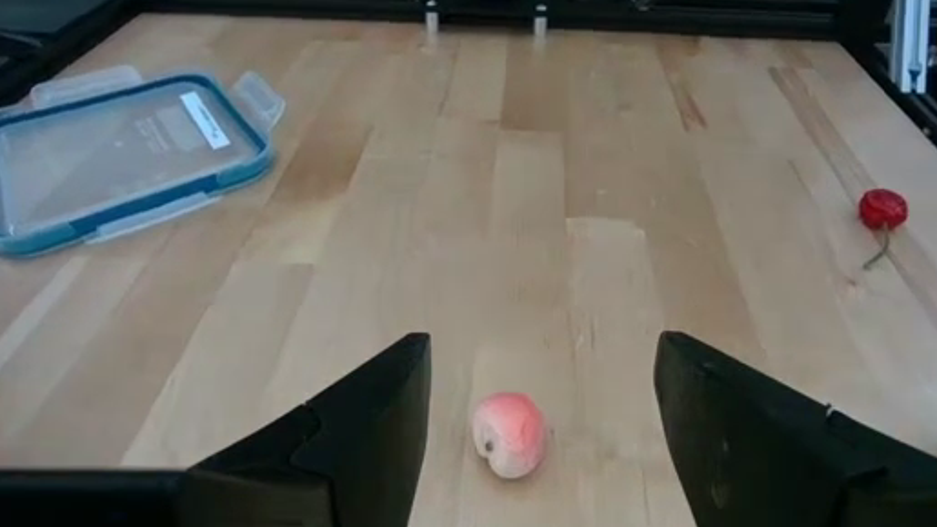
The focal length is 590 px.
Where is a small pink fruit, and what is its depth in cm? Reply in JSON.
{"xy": [506, 417], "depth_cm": 23.0}
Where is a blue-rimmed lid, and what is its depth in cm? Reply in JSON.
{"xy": [95, 164], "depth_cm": 38.8}
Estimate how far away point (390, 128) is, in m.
0.441
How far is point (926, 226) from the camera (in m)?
0.363
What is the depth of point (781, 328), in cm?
30.0
